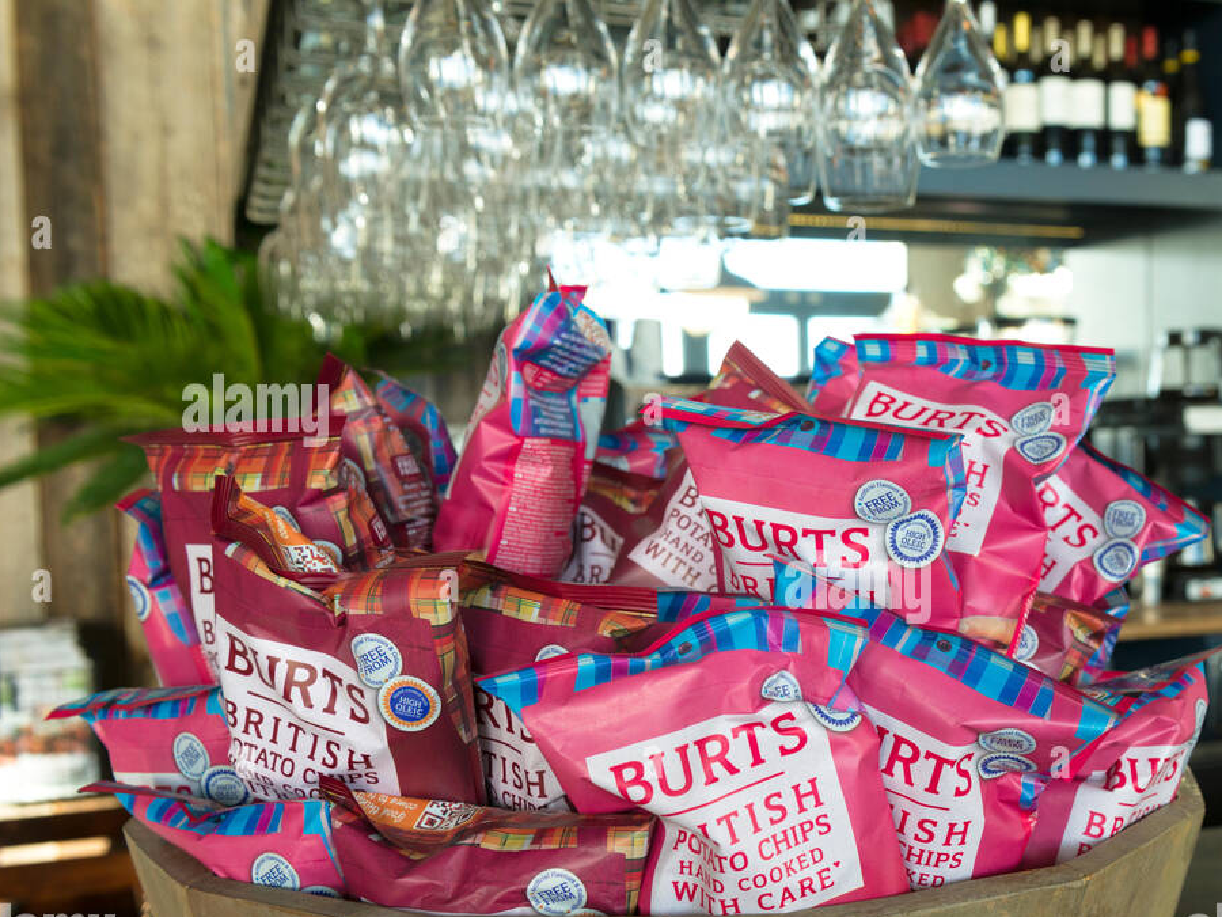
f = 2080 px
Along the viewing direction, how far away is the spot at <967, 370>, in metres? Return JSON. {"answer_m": 1.831}
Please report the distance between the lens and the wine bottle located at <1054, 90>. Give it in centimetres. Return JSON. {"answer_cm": 406.3}
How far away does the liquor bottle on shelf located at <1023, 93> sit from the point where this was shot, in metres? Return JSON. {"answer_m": 4.039}
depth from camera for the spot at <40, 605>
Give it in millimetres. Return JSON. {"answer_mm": 4173}
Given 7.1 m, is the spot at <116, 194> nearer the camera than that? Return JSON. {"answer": true}
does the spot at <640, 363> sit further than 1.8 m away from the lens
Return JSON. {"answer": true}
